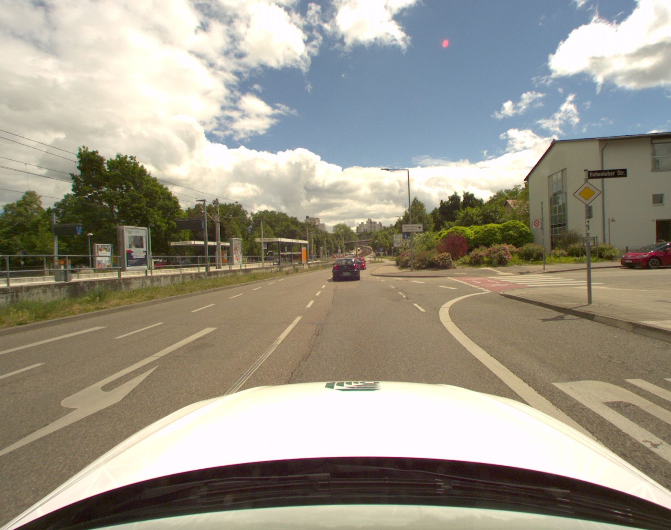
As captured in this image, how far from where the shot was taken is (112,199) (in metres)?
34.8

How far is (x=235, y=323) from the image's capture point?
799 cm

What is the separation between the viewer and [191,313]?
9.62 m

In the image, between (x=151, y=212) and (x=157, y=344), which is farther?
(x=151, y=212)

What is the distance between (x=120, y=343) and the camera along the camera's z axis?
625 cm

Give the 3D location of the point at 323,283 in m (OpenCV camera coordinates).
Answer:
(-0.63, 1.03, 18.96)

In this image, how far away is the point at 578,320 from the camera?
6793 millimetres

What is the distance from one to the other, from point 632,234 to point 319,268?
102 feet

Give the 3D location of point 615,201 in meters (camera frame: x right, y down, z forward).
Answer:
(25.81, -5.77, 29.46)

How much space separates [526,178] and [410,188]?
98.1ft

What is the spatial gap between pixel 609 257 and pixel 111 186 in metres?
49.4

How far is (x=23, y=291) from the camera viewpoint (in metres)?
10.2

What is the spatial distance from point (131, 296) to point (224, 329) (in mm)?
7117

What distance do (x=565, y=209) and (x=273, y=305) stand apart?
3863 centimetres

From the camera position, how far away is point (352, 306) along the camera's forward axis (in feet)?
33.7

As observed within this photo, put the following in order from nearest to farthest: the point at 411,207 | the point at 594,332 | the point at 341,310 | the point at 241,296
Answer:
the point at 594,332 < the point at 341,310 < the point at 241,296 < the point at 411,207

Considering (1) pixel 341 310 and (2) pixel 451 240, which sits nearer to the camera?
(1) pixel 341 310

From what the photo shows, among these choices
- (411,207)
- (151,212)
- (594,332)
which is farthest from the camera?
(411,207)

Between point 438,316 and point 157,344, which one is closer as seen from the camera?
point 157,344

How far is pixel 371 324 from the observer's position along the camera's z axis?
7.54 meters

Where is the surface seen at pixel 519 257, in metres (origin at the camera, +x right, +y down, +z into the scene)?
(14.06, -0.58, 24.85)

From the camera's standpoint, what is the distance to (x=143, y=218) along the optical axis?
37220 mm

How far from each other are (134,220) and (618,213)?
49129mm
